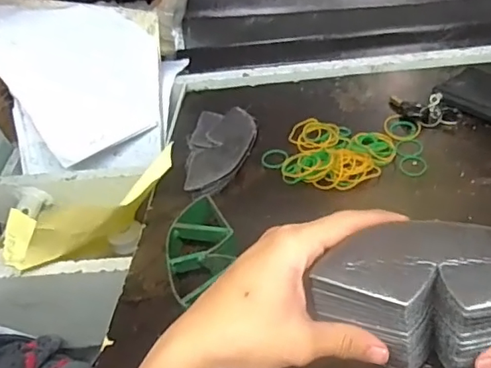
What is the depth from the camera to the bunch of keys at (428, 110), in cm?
56.3
